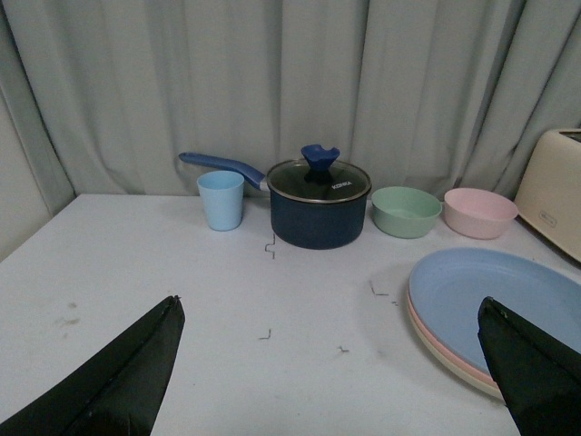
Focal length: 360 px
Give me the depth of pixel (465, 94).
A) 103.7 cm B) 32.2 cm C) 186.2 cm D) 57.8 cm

D

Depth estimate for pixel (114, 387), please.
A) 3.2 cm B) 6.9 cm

B

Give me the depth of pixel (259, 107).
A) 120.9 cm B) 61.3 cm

B

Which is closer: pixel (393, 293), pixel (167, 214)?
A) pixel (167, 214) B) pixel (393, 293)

B

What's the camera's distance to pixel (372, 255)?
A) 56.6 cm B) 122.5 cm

A

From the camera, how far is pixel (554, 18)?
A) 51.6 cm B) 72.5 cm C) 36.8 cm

A

